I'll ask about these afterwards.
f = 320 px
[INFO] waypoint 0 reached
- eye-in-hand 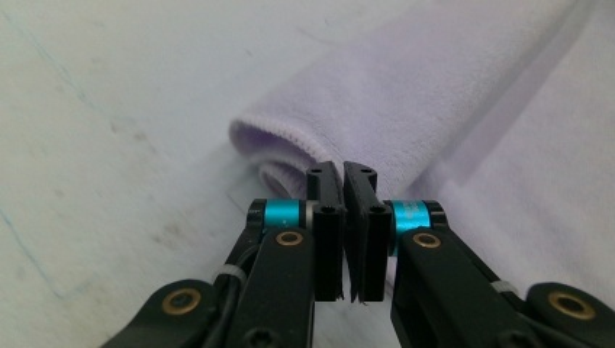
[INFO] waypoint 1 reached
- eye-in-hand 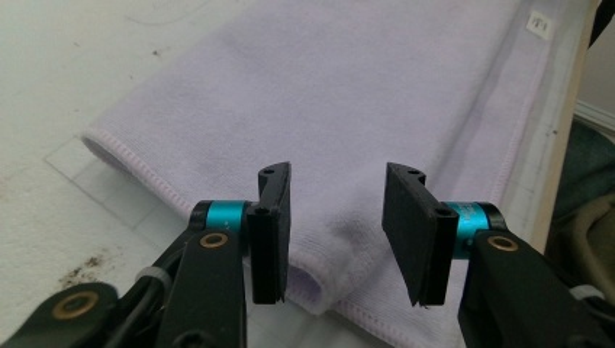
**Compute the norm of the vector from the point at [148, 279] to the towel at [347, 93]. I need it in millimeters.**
172

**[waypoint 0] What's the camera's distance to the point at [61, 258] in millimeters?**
120

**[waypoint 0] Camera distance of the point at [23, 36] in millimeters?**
182

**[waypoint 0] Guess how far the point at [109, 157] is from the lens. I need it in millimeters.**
146

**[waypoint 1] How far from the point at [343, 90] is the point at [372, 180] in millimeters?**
75

